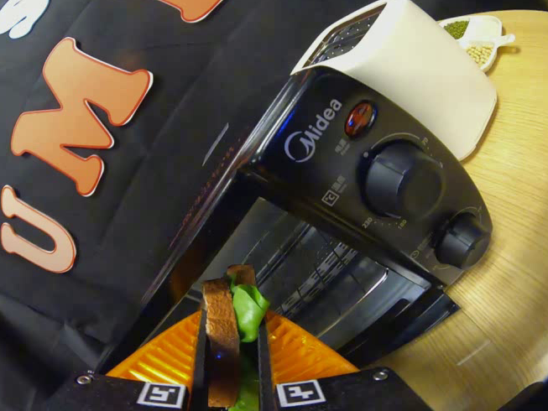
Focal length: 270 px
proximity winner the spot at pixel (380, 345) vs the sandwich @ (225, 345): The sandwich @ (225, 345)
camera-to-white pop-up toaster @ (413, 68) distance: 0.156 m
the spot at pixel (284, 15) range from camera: 0.444 m
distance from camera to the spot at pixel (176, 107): 0.496 m
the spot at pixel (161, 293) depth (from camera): 0.114 m
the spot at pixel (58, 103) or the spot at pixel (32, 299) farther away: The spot at pixel (32, 299)
